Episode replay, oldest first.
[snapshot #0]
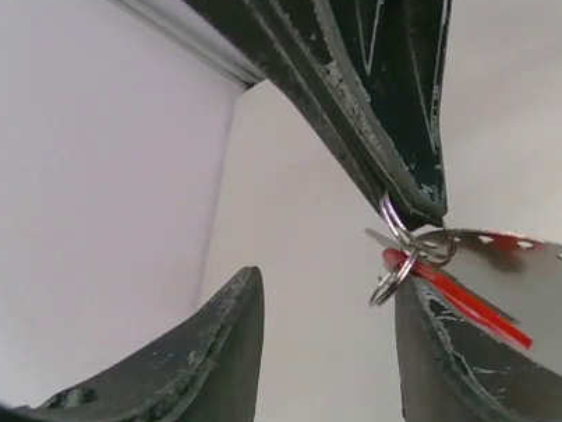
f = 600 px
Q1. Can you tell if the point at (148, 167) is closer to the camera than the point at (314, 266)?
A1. no

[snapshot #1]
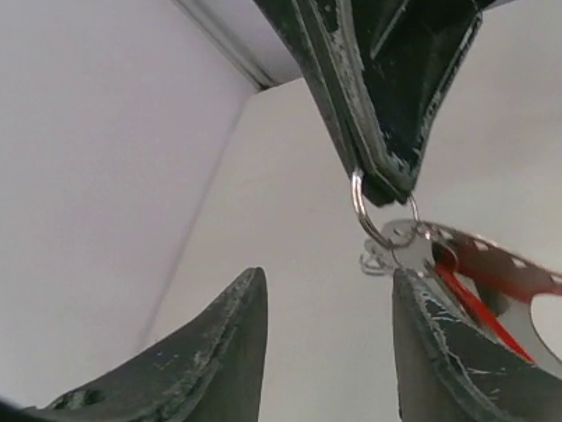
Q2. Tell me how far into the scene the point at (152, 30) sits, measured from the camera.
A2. about 1.001 metres

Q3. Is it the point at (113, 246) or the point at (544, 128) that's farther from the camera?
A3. the point at (113, 246)

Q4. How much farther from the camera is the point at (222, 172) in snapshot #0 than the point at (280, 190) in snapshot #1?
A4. 0.155 metres

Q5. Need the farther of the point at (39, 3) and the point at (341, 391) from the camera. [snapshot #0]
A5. the point at (39, 3)

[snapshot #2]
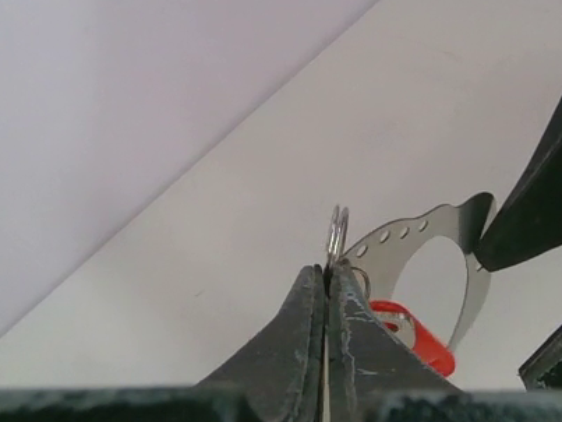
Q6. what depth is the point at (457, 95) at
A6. about 0.701 metres

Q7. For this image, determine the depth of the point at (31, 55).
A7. about 0.641 metres

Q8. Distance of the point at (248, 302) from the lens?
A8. about 0.629 metres

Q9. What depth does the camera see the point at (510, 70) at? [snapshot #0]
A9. about 0.640 metres

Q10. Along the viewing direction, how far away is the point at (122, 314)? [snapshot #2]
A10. about 0.691 metres

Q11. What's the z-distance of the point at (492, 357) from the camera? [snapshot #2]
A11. about 0.490 metres

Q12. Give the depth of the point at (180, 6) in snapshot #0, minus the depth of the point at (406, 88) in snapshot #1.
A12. 0.866 metres

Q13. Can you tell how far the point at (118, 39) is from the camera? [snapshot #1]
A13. about 0.947 metres

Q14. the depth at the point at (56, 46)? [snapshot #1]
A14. about 0.871 metres

